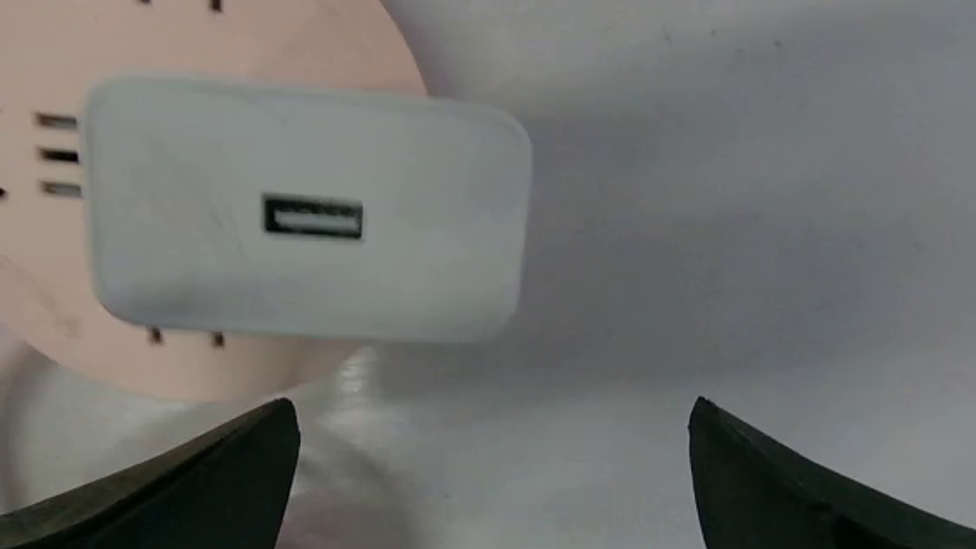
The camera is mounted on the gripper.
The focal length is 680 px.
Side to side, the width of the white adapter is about 34 millimeters.
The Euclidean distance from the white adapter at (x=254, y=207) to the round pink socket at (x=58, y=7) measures 70 millimeters.
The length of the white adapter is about 61 millimeters.
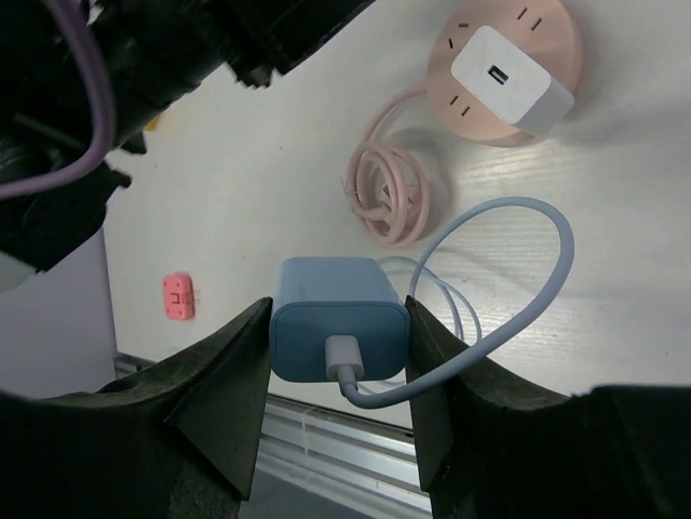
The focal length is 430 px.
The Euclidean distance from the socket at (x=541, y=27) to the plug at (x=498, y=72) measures 68 millimeters.
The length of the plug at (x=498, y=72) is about 67 millimeters.
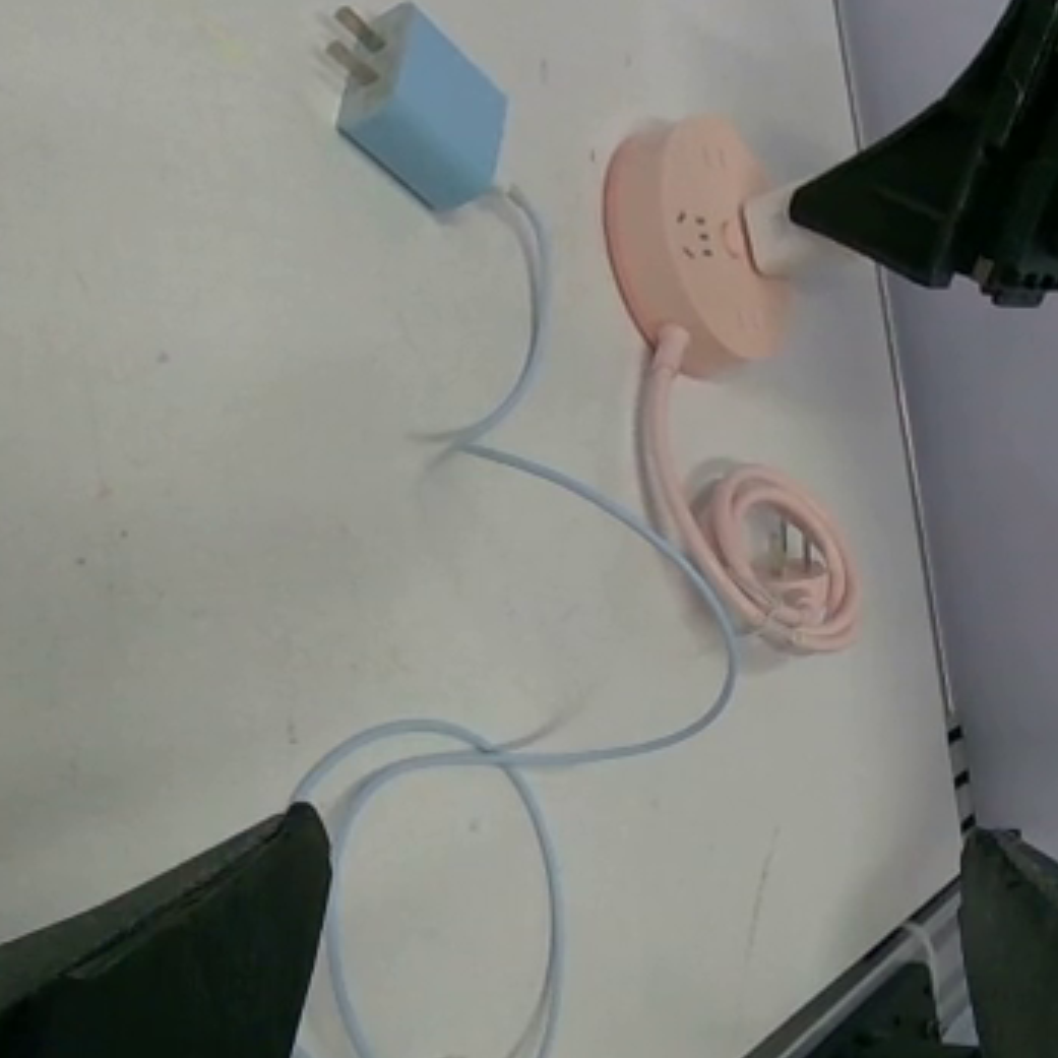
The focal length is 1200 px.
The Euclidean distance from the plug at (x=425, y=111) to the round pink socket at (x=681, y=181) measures 139 millimeters.
